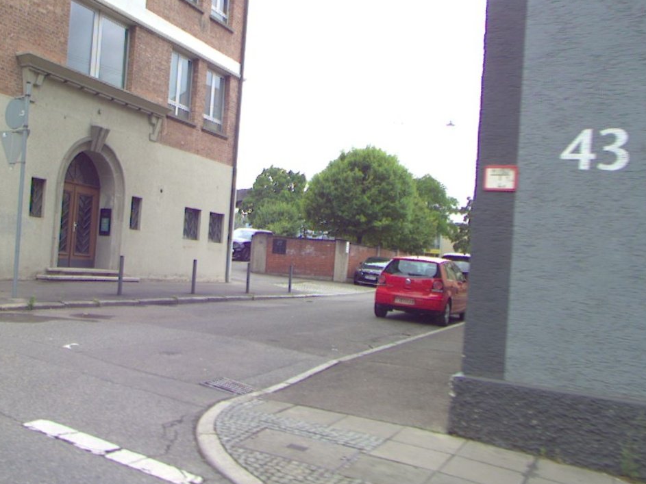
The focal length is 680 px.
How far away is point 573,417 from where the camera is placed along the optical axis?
544cm

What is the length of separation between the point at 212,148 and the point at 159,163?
3.10m

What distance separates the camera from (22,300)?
1151 cm

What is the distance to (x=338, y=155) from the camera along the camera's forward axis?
3938cm

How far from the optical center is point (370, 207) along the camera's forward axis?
37532 mm

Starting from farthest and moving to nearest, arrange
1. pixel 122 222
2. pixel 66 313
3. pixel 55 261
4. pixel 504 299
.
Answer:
pixel 122 222 → pixel 55 261 → pixel 66 313 → pixel 504 299

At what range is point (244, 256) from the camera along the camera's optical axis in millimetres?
36857

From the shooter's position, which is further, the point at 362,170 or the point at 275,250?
the point at 362,170

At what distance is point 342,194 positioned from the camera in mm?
37153

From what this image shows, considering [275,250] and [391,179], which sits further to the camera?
[391,179]

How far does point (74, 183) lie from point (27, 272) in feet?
10.2

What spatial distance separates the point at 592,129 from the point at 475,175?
90 cm

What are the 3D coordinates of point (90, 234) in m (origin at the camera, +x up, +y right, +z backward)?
(0.23, -7.12, -19.94)

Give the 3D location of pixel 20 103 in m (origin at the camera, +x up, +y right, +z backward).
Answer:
(2.51, -5.62, -11.91)

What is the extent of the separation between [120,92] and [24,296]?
279 inches

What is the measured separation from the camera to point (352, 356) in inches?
362

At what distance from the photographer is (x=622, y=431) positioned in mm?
5313

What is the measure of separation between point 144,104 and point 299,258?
49.0 ft

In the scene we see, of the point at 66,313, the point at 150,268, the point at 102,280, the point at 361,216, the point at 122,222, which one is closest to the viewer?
the point at 66,313

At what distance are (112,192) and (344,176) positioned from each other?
20513 millimetres

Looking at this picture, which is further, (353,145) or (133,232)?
(353,145)

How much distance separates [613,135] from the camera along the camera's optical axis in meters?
5.54

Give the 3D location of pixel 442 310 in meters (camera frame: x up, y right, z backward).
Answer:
(-1.43, 2.51, -15.23)
